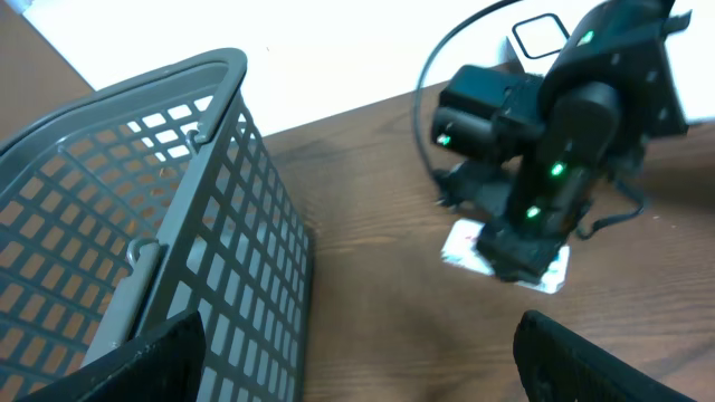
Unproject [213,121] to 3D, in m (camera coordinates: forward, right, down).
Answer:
(0.262, -0.106, -0.058)

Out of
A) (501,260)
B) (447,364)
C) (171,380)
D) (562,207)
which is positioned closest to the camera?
(171,380)

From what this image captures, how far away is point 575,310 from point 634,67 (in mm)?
269

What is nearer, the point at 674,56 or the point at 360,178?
the point at 674,56

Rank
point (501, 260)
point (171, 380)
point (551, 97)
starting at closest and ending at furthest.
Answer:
point (171, 380) < point (551, 97) < point (501, 260)

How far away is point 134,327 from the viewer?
0.555 feet

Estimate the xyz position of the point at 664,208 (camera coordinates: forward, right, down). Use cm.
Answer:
(39.9, 33.8, 0.8)

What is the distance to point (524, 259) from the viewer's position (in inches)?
12.32

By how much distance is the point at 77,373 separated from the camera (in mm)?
62

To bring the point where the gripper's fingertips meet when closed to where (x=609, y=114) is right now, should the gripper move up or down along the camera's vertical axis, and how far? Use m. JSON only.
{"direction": "up", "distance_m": 0.078}

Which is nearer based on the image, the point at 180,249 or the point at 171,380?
the point at 171,380

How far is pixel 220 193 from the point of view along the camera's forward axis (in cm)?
27.6

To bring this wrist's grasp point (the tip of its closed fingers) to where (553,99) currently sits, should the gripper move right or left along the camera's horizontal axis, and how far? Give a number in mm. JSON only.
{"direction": "right", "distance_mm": 113}

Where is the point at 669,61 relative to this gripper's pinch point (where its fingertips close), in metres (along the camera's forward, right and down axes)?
(0.070, 0.143, -0.098)

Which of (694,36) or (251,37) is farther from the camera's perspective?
(251,37)

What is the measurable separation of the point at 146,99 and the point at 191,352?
383mm

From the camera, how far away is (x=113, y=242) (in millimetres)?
448

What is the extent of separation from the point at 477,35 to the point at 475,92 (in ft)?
1.48

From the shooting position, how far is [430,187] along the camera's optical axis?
0.53 meters

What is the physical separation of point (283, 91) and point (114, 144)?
0.35m

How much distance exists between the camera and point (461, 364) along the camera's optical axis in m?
0.36

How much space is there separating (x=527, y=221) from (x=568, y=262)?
0.453ft

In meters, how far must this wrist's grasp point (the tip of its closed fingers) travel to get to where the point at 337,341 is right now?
0.35

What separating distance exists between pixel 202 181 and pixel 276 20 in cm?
47.7

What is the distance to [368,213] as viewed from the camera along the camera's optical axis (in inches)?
21.00

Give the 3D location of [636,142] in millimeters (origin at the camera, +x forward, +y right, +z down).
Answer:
(202, 155, -33)

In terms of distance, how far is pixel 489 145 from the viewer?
0.873 ft
